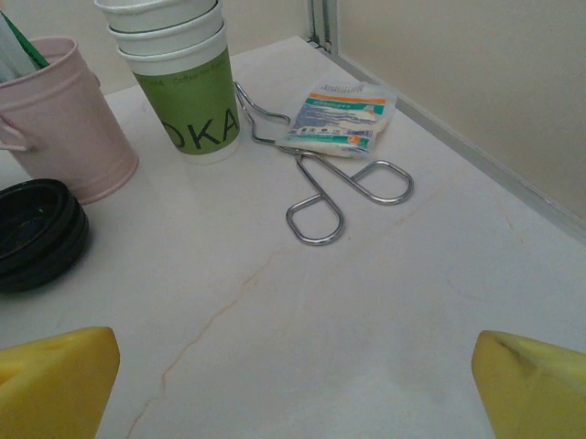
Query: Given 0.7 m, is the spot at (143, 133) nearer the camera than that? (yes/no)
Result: yes
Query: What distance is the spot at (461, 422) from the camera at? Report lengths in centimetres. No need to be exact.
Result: I'd say 17 cm.
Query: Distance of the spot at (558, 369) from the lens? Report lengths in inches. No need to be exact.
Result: Estimated at 3 in.
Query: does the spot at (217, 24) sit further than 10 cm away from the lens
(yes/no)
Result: yes
